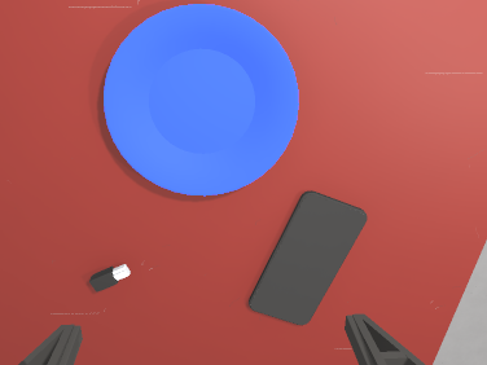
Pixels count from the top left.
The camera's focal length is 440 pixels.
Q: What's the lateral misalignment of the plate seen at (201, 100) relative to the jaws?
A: 0.7 centimeters left
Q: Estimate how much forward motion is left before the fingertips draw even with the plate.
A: 30.2 centimeters
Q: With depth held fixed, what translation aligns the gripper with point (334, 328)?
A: 14.4 centimeters right; 27.7 centimeters down
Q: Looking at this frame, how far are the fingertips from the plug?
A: 36.3 centimeters
